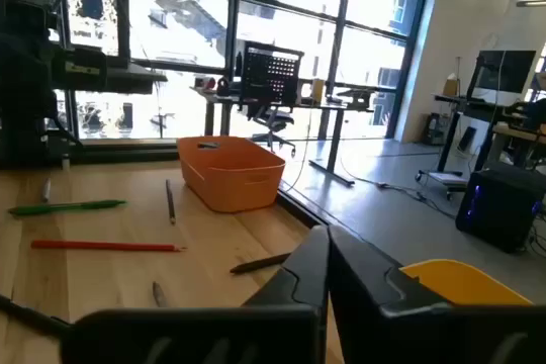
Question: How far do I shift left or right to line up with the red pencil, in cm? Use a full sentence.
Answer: The lateral offset of the red pencil from the gripper fingertips is 31.2 centimeters left.

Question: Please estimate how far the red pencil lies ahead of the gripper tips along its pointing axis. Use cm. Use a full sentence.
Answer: In the pointing direction, the distance still to close between the jaws and the red pencil is 23.6 centimeters.

